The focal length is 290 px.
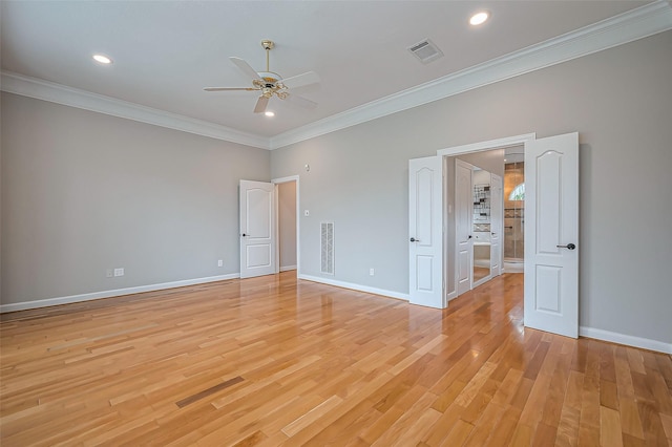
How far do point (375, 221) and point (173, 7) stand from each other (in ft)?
12.4

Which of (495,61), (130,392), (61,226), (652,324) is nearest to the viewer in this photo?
(130,392)

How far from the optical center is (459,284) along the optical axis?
192 inches

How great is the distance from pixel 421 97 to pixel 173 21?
3.28m

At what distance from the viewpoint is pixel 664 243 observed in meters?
2.76

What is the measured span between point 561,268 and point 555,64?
2.31m

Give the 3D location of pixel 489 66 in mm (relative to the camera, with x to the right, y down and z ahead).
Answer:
(1954, -1994, 3658)

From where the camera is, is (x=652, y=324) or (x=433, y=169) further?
(x=433, y=169)

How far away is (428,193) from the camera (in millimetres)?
4242

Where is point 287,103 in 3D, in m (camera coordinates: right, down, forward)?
(-0.82, -2.03, 4.86)

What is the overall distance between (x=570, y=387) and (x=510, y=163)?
7744 millimetres

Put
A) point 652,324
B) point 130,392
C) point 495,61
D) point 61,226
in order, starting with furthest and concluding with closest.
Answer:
1. point 61,226
2. point 495,61
3. point 652,324
4. point 130,392

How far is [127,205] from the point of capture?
16.5ft

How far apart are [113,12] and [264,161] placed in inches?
170

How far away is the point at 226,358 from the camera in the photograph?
2697mm

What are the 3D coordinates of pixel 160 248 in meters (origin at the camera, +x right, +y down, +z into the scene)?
(-3.29, 0.46, 5.39)

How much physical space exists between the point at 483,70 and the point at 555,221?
2.10 meters

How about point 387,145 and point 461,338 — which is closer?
point 461,338

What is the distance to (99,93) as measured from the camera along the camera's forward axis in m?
4.59

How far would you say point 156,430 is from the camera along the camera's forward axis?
1762mm

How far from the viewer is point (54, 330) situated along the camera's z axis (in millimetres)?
3416

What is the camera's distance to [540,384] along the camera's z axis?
7.33 feet
